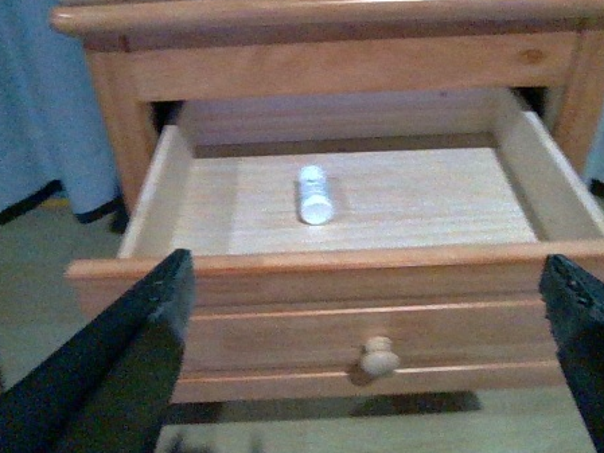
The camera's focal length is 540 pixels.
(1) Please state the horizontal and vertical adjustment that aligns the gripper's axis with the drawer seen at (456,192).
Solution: Right 124 mm, down 213 mm.
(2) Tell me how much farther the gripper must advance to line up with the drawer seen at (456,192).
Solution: 349 mm.
